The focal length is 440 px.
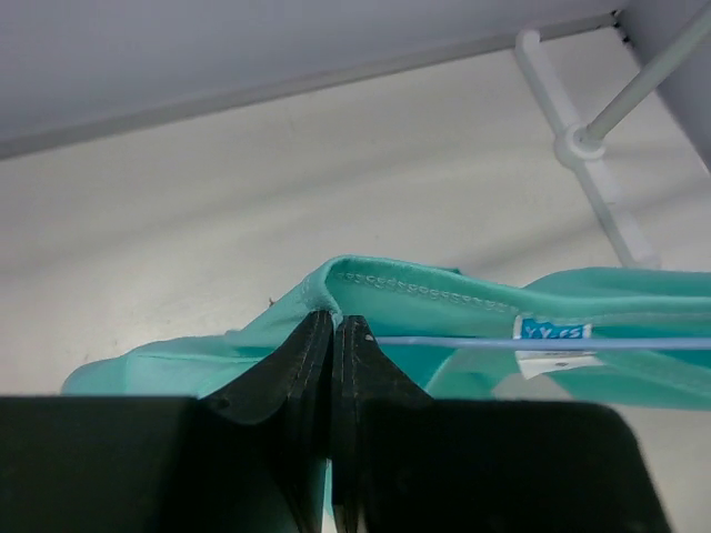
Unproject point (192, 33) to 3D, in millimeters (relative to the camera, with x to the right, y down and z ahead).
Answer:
(-174, -263, 471)

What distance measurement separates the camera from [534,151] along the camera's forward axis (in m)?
0.58

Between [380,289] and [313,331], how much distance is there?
48 mm

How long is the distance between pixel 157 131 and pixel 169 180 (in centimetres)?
7.1

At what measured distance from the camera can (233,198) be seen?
510 mm

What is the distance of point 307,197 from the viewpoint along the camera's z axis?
0.52 meters

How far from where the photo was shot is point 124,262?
0.47 meters

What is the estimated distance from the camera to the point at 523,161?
1.871 ft

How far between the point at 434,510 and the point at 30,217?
580 millimetres

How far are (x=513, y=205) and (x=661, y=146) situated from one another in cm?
25.6

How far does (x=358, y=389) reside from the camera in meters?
0.08

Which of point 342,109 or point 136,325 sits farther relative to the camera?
point 342,109

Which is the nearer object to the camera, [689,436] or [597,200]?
[689,436]

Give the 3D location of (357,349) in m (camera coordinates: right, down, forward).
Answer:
(0.001, 0.018, 0.106)

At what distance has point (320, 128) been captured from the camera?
0.55 m

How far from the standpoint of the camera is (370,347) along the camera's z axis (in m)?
0.11

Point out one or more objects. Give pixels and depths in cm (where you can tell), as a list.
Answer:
- t-shirt (444, 293): 15.8 cm
- hanger (467, 343)

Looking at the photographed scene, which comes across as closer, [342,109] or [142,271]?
[142,271]
